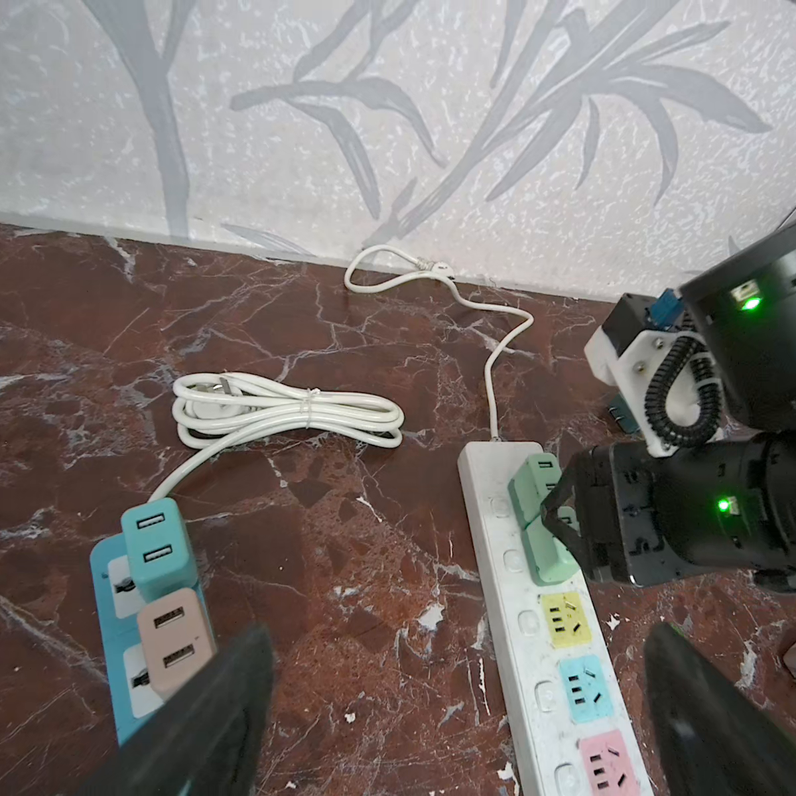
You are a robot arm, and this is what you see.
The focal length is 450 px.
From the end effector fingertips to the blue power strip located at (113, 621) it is 254 millimeters.
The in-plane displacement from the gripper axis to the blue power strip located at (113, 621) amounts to 190 millimeters to the left and 128 millimeters down.
